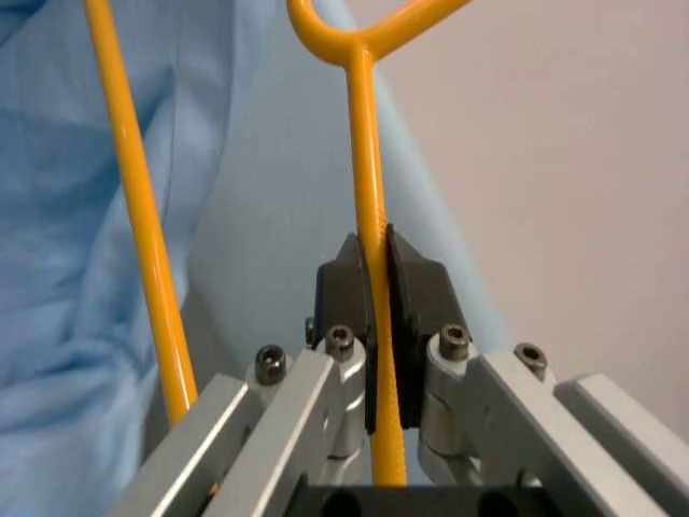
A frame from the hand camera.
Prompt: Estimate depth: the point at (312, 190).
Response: 51.8cm

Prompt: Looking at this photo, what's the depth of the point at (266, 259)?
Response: 53.8cm

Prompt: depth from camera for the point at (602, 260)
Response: 53.8cm

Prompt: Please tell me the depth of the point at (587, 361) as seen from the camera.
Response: 55.7cm

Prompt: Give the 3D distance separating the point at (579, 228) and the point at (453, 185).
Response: 19.8cm

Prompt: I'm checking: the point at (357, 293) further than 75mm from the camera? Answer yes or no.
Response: yes

